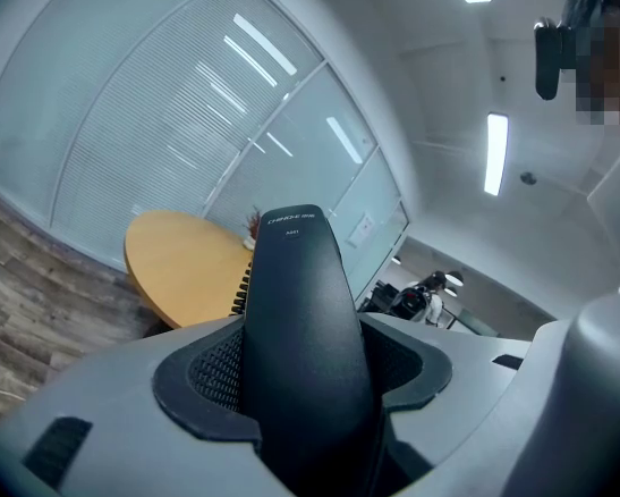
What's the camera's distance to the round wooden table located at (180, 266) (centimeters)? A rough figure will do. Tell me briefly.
47 centimetres.
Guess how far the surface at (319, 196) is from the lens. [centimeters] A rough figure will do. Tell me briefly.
158 centimetres.
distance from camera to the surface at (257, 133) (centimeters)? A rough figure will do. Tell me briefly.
It's roughly 101 centimetres from the lens.
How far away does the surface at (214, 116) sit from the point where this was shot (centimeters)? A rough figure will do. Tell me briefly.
80 centimetres, roughly.
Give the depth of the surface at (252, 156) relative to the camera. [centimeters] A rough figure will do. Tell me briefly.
107 centimetres from the camera.
